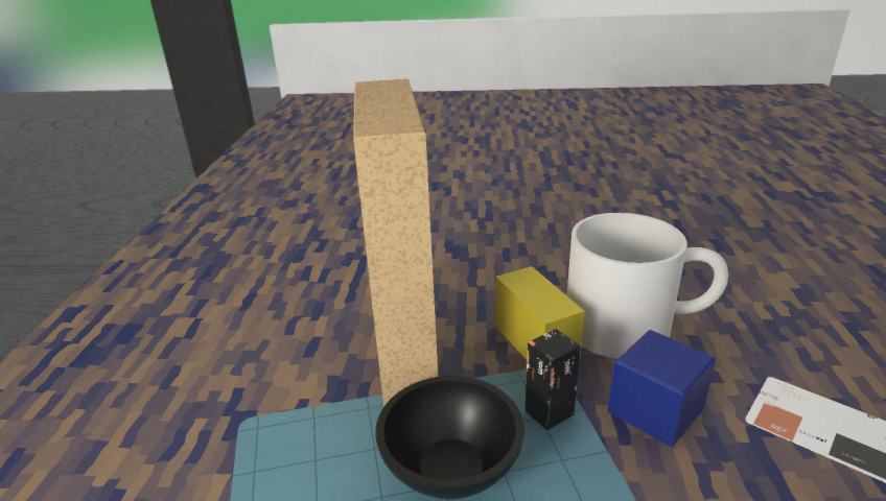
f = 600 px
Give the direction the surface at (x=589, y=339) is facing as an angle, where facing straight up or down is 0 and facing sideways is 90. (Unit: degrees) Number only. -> 90
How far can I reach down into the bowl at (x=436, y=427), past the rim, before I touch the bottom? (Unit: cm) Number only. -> 3.1
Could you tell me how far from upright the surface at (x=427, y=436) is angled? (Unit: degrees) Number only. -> 45
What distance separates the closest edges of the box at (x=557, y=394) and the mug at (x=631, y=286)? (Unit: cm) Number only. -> 6.2
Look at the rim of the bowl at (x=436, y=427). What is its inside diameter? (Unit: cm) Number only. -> 7.6
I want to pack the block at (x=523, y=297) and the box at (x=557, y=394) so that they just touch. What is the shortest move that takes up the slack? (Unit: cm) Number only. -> 2.1
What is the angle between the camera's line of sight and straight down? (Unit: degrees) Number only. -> 61
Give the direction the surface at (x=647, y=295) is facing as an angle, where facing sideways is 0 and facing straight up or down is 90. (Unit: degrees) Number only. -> 0
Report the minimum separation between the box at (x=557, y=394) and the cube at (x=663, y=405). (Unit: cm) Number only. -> 2.3
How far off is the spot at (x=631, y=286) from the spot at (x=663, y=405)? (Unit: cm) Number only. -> 8.7
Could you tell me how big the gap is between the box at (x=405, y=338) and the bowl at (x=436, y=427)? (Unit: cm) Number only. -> 0.9
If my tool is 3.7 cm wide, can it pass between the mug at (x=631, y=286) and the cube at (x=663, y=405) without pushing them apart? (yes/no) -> no
